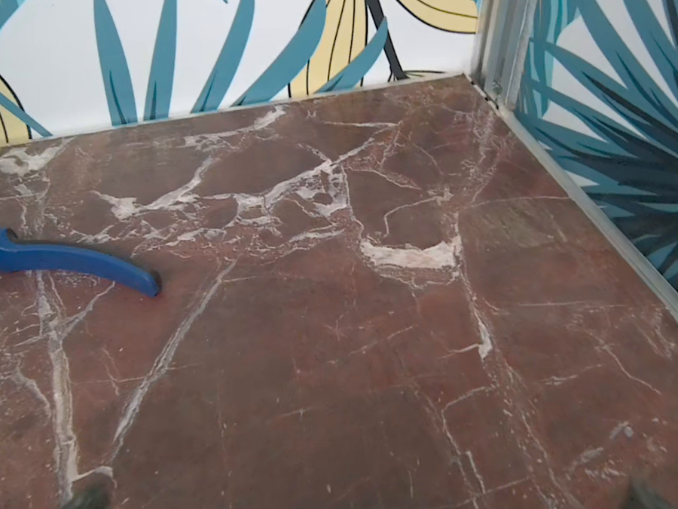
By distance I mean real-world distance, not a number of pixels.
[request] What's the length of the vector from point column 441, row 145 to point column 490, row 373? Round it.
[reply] Approximately 19 centimeters.
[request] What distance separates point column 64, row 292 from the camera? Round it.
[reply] I'd say 31 centimeters.
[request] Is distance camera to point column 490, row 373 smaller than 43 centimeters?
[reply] Yes
